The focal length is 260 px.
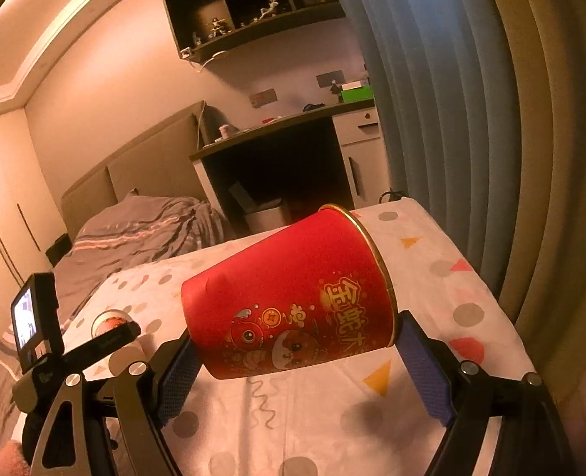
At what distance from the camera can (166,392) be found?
2.42 inches

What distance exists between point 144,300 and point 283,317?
41.8cm

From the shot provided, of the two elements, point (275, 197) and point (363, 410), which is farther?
point (275, 197)

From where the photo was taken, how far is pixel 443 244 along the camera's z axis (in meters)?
0.28

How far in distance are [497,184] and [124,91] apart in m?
2.24

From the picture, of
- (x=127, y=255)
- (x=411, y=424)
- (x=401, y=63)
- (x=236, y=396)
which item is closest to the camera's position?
(x=411, y=424)

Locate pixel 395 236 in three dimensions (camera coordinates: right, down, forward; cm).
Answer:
(14.1, -0.4, 33.5)

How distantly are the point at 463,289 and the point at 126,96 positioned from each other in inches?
87.94

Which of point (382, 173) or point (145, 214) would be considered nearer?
point (382, 173)

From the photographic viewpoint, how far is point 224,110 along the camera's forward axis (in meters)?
1.56

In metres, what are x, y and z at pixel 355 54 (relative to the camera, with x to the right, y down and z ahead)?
(0.390, -1.202, 1.330)

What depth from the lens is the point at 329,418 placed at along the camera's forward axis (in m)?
0.16

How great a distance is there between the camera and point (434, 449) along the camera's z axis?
0.11 metres

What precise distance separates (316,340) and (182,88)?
1.93 m

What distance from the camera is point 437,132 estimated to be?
50.1 cm

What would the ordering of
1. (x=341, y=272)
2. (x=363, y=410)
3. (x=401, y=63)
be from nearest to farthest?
(x=341, y=272) < (x=363, y=410) < (x=401, y=63)

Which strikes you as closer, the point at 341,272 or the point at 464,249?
the point at 341,272

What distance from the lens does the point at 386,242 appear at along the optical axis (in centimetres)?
32.9

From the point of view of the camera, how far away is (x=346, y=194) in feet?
4.21

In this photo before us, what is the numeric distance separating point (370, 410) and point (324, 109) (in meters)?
1.15

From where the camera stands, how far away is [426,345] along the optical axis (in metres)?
0.07

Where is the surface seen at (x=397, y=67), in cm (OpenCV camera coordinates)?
(29.6, -50.2, 58.3)

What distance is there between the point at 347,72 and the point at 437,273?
63.90 inches
